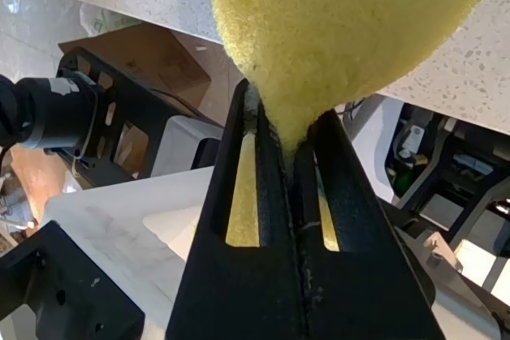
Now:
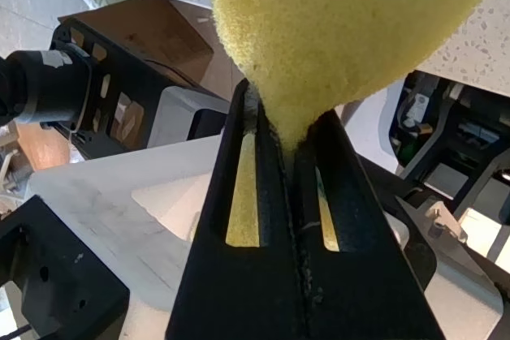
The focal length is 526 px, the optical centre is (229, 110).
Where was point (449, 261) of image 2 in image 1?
[447, 291]
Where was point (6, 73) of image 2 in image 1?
[15, 95]
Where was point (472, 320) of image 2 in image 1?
out of view
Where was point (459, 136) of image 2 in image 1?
[453, 167]
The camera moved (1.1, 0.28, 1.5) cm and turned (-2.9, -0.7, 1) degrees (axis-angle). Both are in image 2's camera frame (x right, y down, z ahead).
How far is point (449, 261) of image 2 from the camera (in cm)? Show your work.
Same point in image 1: (447, 291)
Lens distortion: small
Corrected for the turn = (447, 291) rotated by (2.9, 0.7, -1) degrees = (454, 259)
Parallax in x = 454 − 449 = 5 px, too small to triangulate
Depth by eye ≈ 39.1 cm
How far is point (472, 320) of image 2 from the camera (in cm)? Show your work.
Same point in image 1: out of view, so can't triangulate
Depth by eye ≈ 35.8 cm
